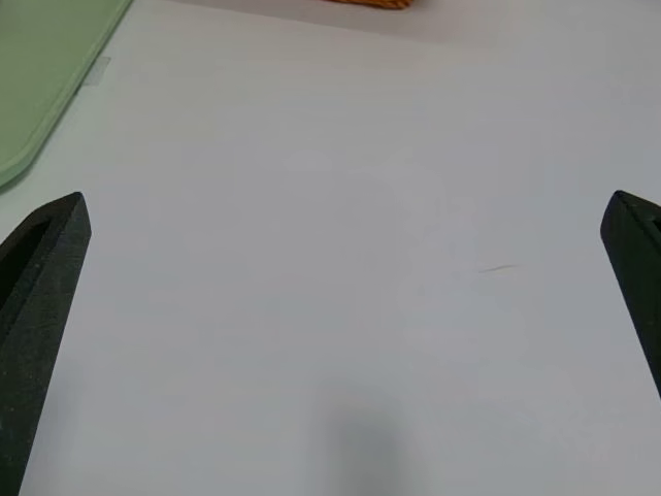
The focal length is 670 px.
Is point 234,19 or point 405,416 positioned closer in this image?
point 405,416

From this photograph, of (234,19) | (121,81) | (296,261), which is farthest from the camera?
(234,19)

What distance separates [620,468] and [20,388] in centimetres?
19.3

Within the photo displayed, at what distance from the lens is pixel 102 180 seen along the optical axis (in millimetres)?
272

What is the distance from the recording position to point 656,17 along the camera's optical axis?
1.763ft

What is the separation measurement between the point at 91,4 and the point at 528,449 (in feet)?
1.096

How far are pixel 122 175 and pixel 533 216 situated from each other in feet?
0.602

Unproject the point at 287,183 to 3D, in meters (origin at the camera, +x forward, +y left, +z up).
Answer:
(0.294, 0.020, 0.029)

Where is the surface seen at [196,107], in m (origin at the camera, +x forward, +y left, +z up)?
(0.325, 0.067, 0.069)

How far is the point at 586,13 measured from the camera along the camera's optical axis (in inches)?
20.45

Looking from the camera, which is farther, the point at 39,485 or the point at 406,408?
the point at 406,408

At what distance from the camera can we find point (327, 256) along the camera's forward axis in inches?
10.43

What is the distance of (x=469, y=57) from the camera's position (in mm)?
423

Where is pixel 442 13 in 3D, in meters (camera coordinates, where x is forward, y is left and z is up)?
(0.467, -0.076, 0.162)

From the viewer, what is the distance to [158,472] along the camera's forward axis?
18.8cm

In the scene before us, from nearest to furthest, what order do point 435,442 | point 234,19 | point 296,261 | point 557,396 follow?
point 435,442
point 557,396
point 296,261
point 234,19

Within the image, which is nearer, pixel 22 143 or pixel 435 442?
pixel 435 442

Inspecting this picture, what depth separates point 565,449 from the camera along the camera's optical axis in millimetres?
219

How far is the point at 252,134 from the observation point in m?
0.318

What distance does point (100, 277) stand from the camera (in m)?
0.235

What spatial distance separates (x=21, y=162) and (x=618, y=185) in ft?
0.921

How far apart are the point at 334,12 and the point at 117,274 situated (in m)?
0.272

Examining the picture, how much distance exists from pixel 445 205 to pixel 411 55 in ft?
0.480
